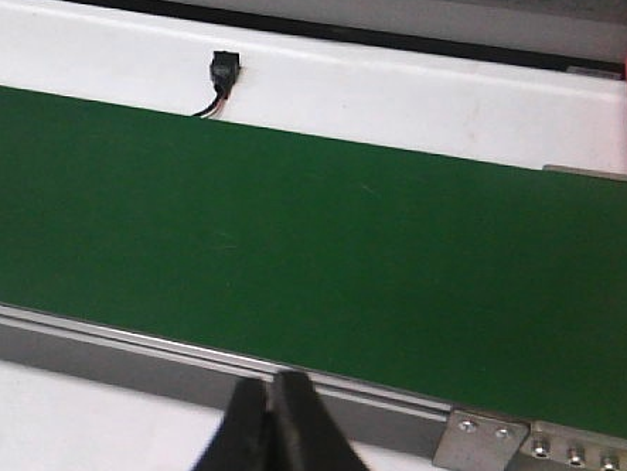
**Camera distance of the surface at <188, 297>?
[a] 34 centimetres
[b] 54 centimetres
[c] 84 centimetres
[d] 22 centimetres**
a

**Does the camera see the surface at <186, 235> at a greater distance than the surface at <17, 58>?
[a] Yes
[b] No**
b

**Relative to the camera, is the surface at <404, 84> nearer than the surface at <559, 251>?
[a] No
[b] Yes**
a

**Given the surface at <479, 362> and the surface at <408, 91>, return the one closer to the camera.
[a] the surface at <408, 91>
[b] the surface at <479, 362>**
b

